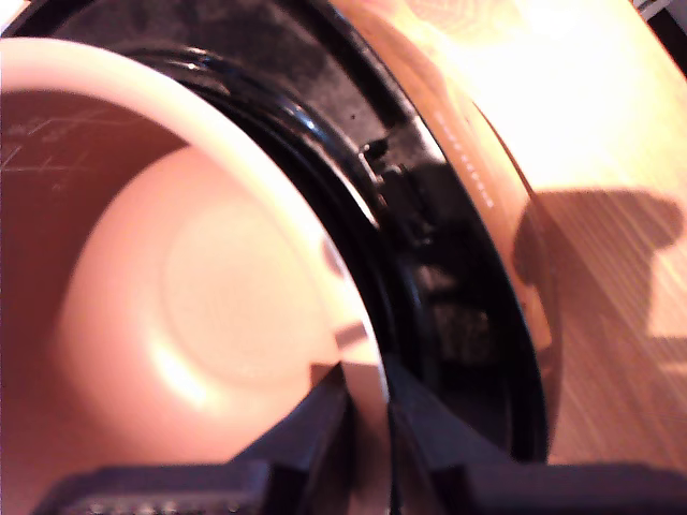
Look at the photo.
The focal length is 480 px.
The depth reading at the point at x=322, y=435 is 8.8cm.
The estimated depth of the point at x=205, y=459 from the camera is 17.7cm.
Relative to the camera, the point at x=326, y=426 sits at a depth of 9.2cm.
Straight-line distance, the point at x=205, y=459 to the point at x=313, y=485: 11.6cm.
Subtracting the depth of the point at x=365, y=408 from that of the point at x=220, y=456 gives 7.2cm.
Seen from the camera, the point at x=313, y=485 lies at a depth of 7.8cm.
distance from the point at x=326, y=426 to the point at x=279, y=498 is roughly 3.1cm
